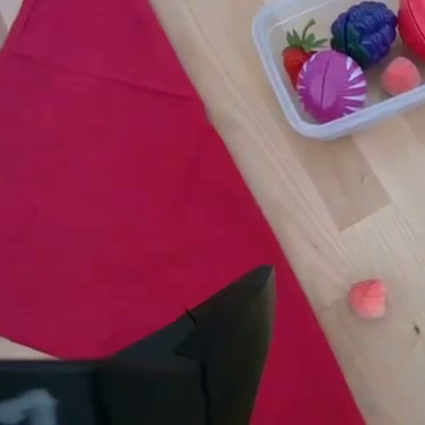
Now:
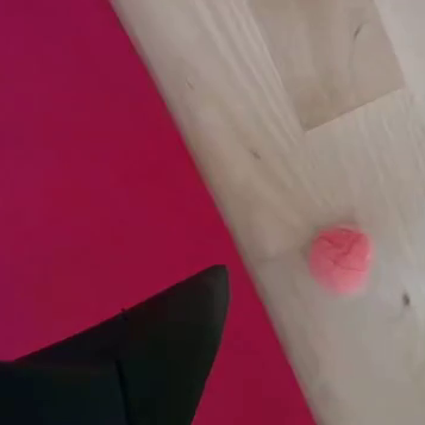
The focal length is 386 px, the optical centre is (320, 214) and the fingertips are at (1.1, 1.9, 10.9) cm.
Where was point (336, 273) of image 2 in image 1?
[366, 310]
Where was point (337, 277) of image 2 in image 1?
[367, 313]
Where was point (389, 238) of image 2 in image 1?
[397, 287]
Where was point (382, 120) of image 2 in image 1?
[382, 221]
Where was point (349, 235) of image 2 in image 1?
[371, 286]
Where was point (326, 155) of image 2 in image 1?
[354, 243]
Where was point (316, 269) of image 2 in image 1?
[353, 309]
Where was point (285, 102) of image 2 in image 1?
[329, 218]
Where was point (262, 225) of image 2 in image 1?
[321, 287]
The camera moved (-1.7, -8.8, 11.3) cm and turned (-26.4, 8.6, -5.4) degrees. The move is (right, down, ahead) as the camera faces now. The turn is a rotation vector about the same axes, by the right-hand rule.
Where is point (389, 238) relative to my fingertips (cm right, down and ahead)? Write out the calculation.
In image 1: (397, 287)
Lens distortion: small
Corrected for the turn = (397, 287) rotated by (26.4, -8.6, 5.4) degrees = (339, 110)
Disparity in y = 110 - 238 = -128 px
Pixels from centre = 110 - 214 = -104 px
Depth = (focal length · move down - pixels from centre · move ahead) / disparity = (386 · (-8.8) - (-104) · 11.3) / (-128) = (-3396.8 - (-1175.2)) / (-128) = -2221.6 / (-128) = 17.4 cm
Right of the camera = (x - centre x) · depth / focal length = (389 - 320) · 17.4 / 386 = 3.1 cm
Down from the camera = (y - centre y) · depth / focal length = (238 - 214) · 17.4 / 386 = 1.1 cm
From the fingertips = (right, down, depth) - fingertips = (3.1, 1.1, 17.4) - (1.1, 1.9, 10.9) = (2.0, -0.8, 6.5) cm
Is that point where the fingertips would close? no
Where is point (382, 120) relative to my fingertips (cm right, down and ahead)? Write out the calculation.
In image 1: (382, 221)
Lens distortion: small
Corrected for the turn = (382, 221) rotated by (26.4, -8.6, 5.4) degrees = (334, 36)
Disparity in y = 36 - 120 = -84 px
Pixels from centre = 36 - 214 = -178 px
Depth = (focal length · move down - pixels from centre · move ahead) / disparity = (386 · (-8.8) - (-178) · 11.3) / (-84) = (-3396.8 - (-2011.4)) / (-84) = -1385.4 / (-84) = 16.5 cm
Right of the camera = (x - centre x) · depth / focal length = (382 - 320) · 16.5 / 386 = 2.7 cm
Down from the camera = (y - centre y) · depth / focal length = (120 - 214) · 16.5 / 386 = -4.0 cm
From the fingertips = (right, down, depth) - fingertips = (2.7, -4.0, 16.5) - (1.1, 1.9, 10.9) = (1.6, -5.9, 5.6) cm
Is that point where the fingertips would close? no
